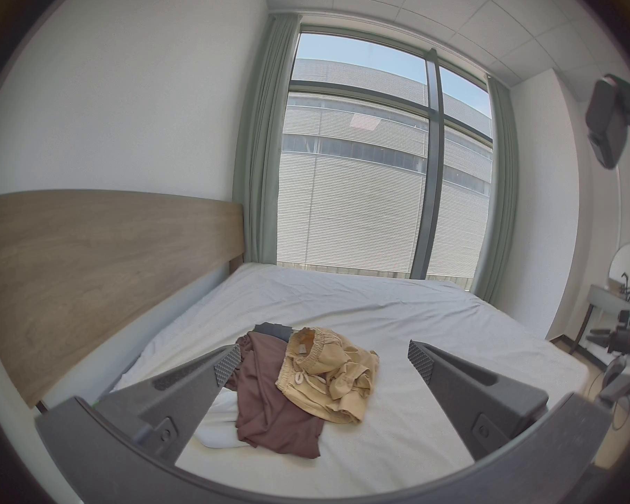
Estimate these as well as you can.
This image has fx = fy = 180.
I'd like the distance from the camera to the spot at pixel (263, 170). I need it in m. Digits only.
1.272
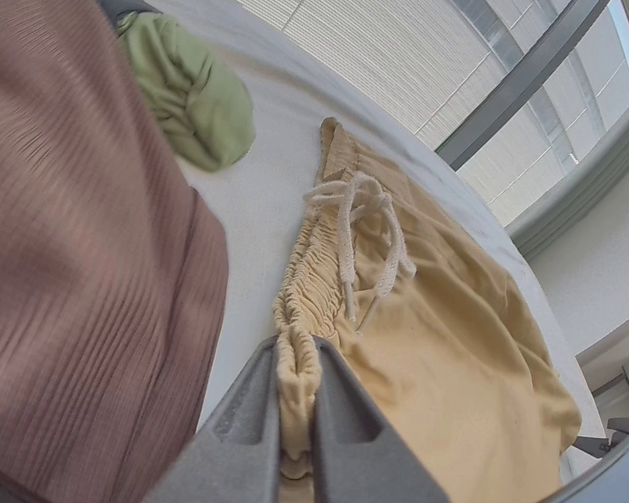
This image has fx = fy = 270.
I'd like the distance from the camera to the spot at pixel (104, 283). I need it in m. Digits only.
0.061
